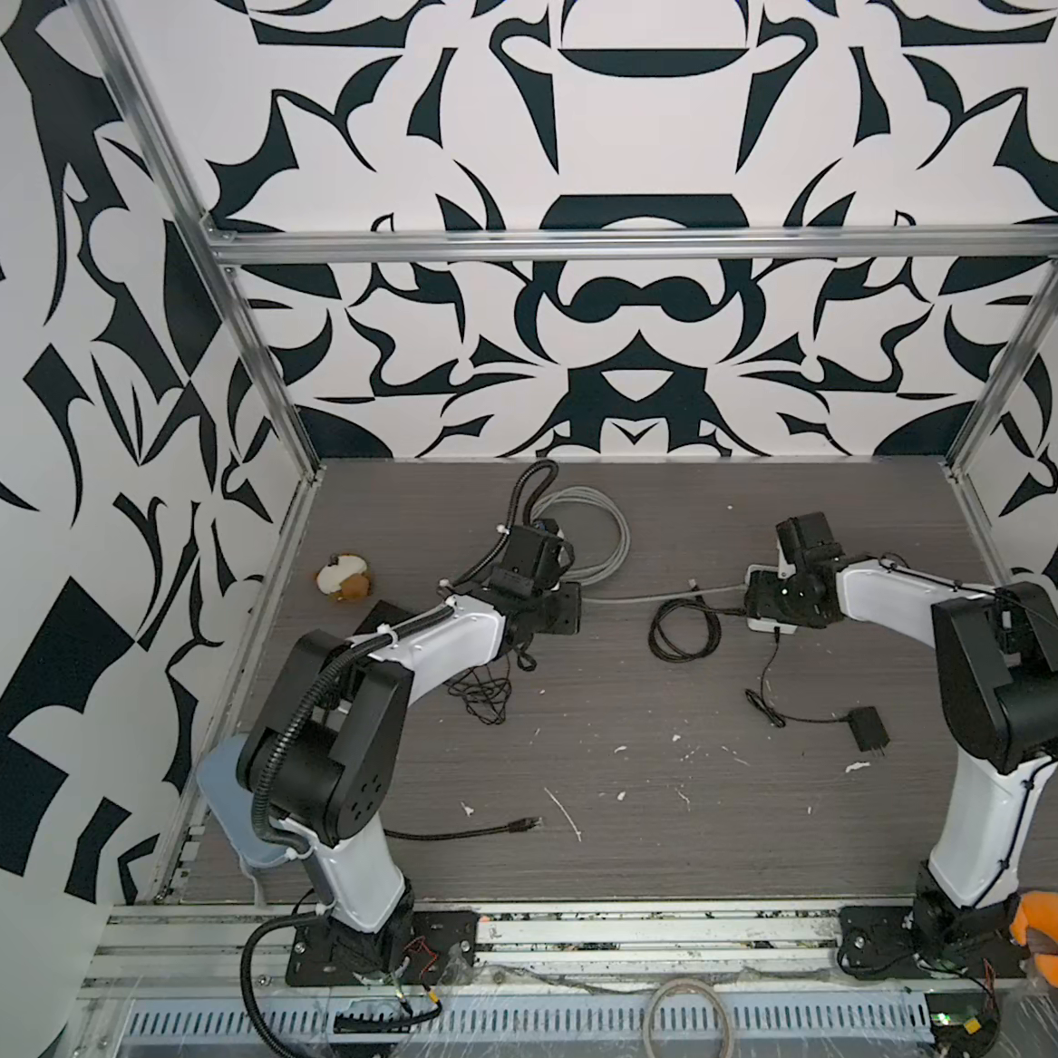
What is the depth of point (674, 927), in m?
0.773
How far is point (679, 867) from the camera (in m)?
0.812
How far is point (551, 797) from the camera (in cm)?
86.5
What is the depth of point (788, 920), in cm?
78.4
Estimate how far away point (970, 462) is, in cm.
126.1
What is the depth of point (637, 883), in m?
0.804
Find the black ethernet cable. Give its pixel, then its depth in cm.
(526, 824), 83.4 cm
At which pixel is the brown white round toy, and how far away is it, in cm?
(347, 578), 104.4 cm
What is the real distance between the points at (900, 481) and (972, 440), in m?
0.142
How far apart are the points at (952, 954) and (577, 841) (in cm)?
41.1
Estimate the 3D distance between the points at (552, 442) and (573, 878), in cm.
73.7
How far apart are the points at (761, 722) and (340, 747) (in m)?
0.604
